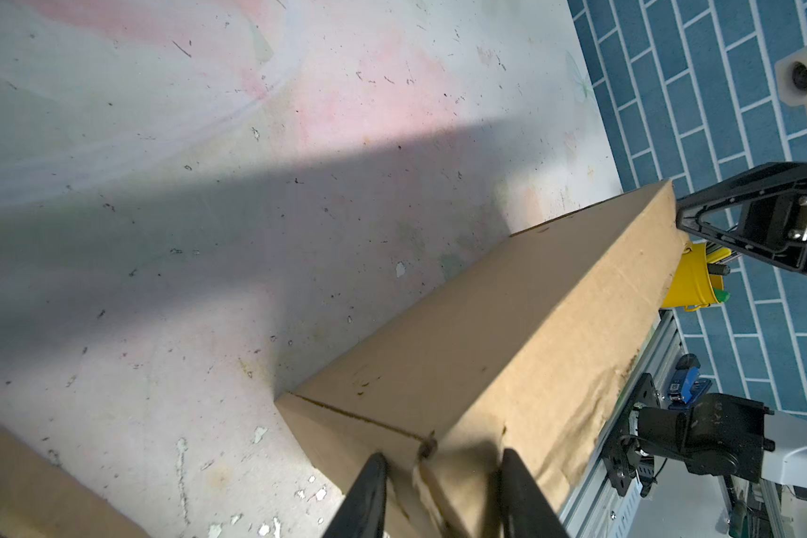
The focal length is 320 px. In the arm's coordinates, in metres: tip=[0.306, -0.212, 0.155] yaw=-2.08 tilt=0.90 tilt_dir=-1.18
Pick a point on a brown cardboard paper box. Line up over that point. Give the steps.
Brown cardboard paper box: pixel (500, 366)
Going straight down, the gripper lands at: (436, 465)
Error right in the picture ≈ 0.018 m
Error up in the picture ≈ 0.026 m
Picture right, in the arm's axes = (cos(yaw), sin(yaw)) = (cos(-2.08), sin(-2.08)) = (-0.487, -0.873)
Picture up, in the arm's axes = (-sin(yaw), cos(yaw)) = (0.873, -0.487)
Move = error right × picture right + error up × picture up = 0.018 × (-0.487, -0.873) + 0.026 × (0.873, -0.487) = (0.014, -0.028) m
New position = tip + move = (0.306, -0.212) + (0.014, -0.028) = (0.320, -0.240) m
Length of the move = √(0.014² + (-0.028)²) = 0.031 m
Lined up already (within 0.02 m)? 0.031 ≥ 0.02, so no
